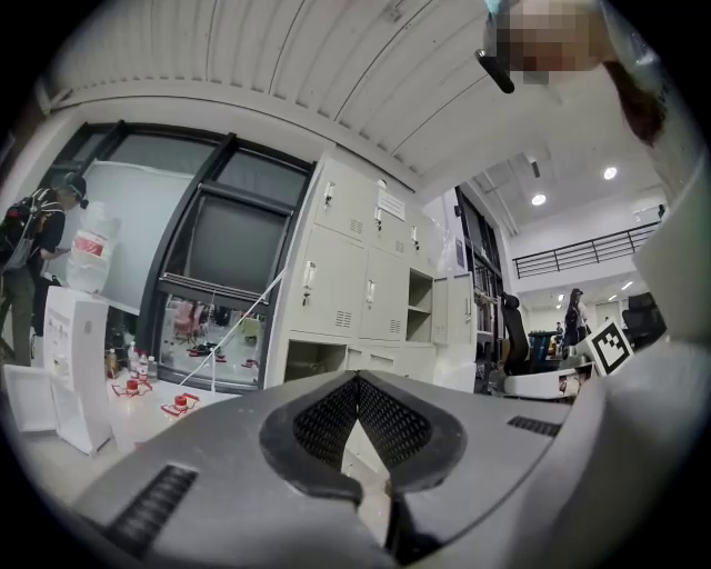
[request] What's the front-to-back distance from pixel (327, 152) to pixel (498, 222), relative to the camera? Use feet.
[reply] 10.3ft
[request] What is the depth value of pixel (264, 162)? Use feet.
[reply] 4.7ft
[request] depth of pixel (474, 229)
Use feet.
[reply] 12.5ft
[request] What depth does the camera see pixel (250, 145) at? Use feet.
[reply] 4.2ft
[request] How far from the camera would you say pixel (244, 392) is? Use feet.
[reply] 3.2ft
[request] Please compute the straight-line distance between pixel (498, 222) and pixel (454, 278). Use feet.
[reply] 19.2ft
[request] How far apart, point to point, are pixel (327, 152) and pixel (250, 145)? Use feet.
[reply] 2.8ft
